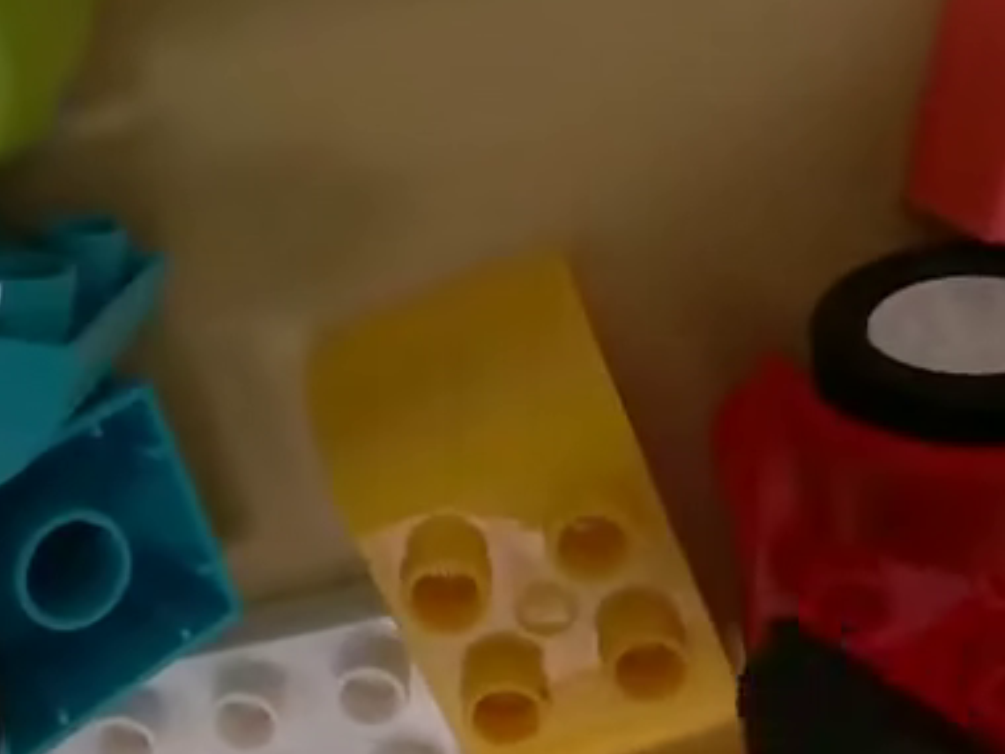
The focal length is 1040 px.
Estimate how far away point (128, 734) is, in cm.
13.3
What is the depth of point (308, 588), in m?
0.135
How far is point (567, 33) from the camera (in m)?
0.112
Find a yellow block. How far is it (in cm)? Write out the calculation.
Pixel: (487, 477)
Edges: (381, 587), (648, 478)
Apparent size = √((648 − 381)² + (587 − 478)²) = 288 px
Real size ≈ 3.0 cm
Distance = focal length × real size ÷ apparent size = 1040 × 3.0 ÷ 288 = 10.8 cm
